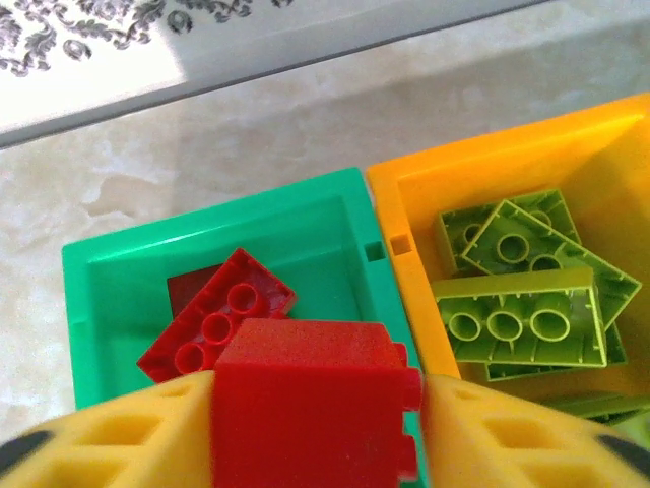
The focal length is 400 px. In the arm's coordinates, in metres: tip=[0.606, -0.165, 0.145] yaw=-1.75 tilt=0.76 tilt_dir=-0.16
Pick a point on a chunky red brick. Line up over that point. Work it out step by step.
Chunky red brick: at (305, 390)
Going straight down, the gripper lands at: (321, 393)
Offset right in the image ≈ -0.003 m
Offset up in the image ≈ 0.000 m
Image right, in the arm's axes = (cos(yaw), sin(yaw)) = (cos(-1.75), sin(-1.75)) = (-0.178, -0.984)
Image up, in the arm's axes = (-sin(yaw), cos(yaw)) = (0.984, -0.178)
Move = offset right × image right + offset up × image up = -0.003 × (-0.178, -0.984) + 0.000 × (0.984, -0.178) = (0.001, 0.003) m
New position = tip + move = (0.606, -0.165) + (0.001, 0.003) = (0.607, -0.162) m
Distance to move = √(0.001² + 0.003²) = 0.003 m
Lined up before moving (within 0.02 m)? 0.003 < 0.02, so yes
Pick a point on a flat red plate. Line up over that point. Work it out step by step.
Flat red plate: at (218, 323)
Going straight down, the gripper lands at: (321, 393)
Offset right in the image ≈ -0.044 m
Offset up in the image ≈ 0.024 m
Image right, in the arm's axes = (cos(yaw), sin(yaw)) = (cos(-1.75), sin(-1.75)) = (-0.178, -0.984)
Image up, in the arm's axes = (-sin(yaw), cos(yaw)) = (0.984, -0.178)
Move = offset right × image right + offset up × image up = -0.044 × (-0.178, -0.984) + 0.024 × (0.984, -0.178) = (0.031, 0.039) m
New position = tip + move = (0.606, -0.165) + (0.031, 0.039) = (0.637, -0.126) m
Distance to move = √(0.031² + 0.039²) = 0.050 m
Lined up before moving (within 0.02 m)? 0.050 ≥ 0.02, so no
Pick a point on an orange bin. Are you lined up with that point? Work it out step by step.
Orange bin: at (488, 153)
Going straight down, the gripper lands at: (321, 393)
Offset right in the image ≈ 0.064 m
Offset up in the image ≈ 0.086 m
Image right, in the arm's axes = (cos(yaw), sin(yaw)) = (cos(-1.75), sin(-1.75)) = (-0.178, -0.984)
Image up, in the arm's axes = (-sin(yaw), cos(yaw)) = (0.984, -0.178)
Move = offset right × image right + offset up × image up = 0.064 × (-0.178, -0.984) + 0.086 × (0.984, -0.178) = (0.073, -0.078) m
New position = tip + move = (0.606, -0.165) + (0.073, -0.078) = (0.679, -0.243) m
Distance to move = √(0.073² + (-0.078)²) = 0.107 m
Lined up (within 0.02 m)? 0.107 ≥ 0.02, so no
